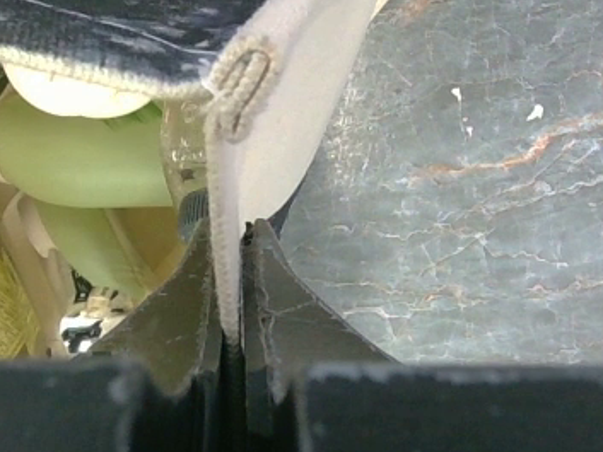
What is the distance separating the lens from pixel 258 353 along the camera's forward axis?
3.13 inches

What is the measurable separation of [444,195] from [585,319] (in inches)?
5.12

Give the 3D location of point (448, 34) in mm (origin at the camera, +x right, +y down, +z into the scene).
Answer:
(82, -108, 375)

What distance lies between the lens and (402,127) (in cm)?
39.9

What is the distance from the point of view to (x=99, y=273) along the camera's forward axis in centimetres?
33.3

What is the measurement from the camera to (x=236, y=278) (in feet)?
0.349

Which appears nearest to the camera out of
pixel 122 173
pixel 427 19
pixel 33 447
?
pixel 33 447

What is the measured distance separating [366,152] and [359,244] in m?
0.062

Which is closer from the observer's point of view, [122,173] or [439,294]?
[122,173]

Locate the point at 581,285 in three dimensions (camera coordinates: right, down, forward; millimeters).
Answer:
(177, 37, 444)

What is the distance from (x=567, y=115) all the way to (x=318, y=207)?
156 millimetres

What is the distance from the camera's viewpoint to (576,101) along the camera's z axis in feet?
1.286

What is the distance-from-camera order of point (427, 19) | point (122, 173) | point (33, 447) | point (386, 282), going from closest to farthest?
point (33, 447) < point (122, 173) < point (427, 19) < point (386, 282)

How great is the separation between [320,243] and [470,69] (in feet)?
0.462

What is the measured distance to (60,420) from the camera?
3.3cm

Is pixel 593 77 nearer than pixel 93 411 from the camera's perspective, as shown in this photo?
No

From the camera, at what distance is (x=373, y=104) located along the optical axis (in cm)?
39.4

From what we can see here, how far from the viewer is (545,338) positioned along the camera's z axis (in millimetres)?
462

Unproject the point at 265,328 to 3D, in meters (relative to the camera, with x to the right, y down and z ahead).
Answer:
(-0.005, 0.013, 0.088)

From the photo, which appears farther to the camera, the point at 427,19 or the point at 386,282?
the point at 386,282

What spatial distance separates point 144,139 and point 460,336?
26.1 cm

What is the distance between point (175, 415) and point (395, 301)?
0.413 meters

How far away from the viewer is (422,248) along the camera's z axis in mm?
434
